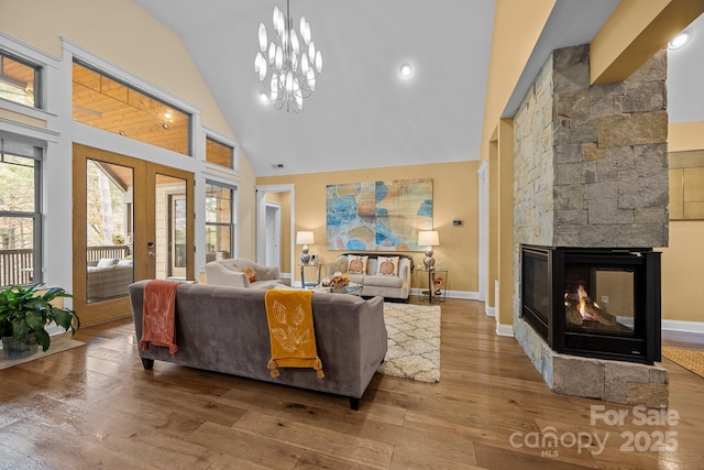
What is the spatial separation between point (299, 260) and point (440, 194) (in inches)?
138

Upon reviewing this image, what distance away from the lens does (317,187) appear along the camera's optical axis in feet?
21.7

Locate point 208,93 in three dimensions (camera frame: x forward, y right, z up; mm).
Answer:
(5617, -2871, 2838)

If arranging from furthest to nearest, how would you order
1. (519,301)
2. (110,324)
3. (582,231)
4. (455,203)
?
(455,203)
(110,324)
(519,301)
(582,231)

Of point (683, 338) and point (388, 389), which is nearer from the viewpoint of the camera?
point (388, 389)

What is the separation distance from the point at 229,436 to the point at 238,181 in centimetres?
573

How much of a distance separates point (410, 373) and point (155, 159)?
4.93 metres

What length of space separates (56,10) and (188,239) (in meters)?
3.38

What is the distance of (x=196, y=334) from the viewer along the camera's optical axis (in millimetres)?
2334

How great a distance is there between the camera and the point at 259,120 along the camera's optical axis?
5.87 meters

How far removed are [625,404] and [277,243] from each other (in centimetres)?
743

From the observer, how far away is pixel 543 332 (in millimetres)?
2465

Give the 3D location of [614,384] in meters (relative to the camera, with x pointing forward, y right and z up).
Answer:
(2.05, 1.92, -1.09)

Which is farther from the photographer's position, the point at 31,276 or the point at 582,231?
the point at 31,276

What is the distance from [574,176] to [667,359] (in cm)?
228

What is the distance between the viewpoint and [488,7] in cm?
366

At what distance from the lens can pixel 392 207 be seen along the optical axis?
19.5 ft

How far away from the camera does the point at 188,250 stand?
5215mm

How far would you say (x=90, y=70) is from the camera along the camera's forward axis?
3.81 metres

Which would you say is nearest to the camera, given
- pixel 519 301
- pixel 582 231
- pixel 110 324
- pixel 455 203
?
pixel 582 231

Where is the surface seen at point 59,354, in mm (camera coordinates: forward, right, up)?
(2840, -2952, -1212)

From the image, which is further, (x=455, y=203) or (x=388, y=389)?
(x=455, y=203)

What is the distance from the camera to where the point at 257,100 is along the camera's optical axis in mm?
5516
